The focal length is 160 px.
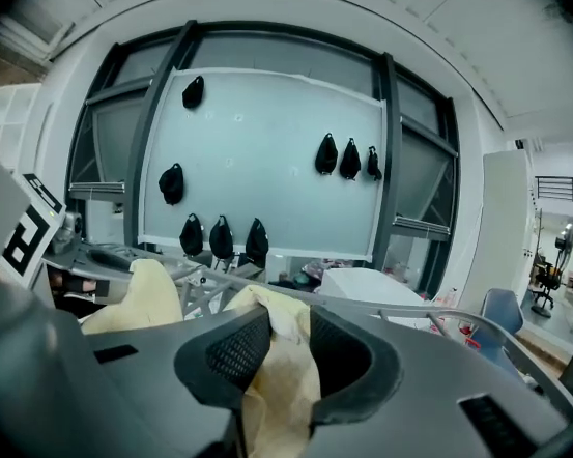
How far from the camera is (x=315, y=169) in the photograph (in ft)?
3.12

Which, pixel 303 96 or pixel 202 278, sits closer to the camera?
pixel 202 278

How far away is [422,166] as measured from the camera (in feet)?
3.44

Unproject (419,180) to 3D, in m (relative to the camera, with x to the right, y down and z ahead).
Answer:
(1.142, -0.416, 1.090)

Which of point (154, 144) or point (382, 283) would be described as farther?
point (154, 144)

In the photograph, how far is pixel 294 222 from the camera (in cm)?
98.6

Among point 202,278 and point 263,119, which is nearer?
point 202,278

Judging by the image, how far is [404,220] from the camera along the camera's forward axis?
1017 mm

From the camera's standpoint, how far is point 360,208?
40.36 inches

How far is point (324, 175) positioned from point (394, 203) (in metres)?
0.51

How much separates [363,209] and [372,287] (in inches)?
26.36

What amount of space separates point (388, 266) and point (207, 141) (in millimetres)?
1729

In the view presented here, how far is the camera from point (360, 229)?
1050mm

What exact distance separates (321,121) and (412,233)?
107.7 cm

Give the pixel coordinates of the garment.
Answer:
[282, 383]

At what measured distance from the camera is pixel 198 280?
0.35 m

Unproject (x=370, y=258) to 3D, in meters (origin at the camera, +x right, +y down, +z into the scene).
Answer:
(0.602, 0.212, 1.043)

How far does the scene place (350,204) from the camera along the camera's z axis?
1012 mm
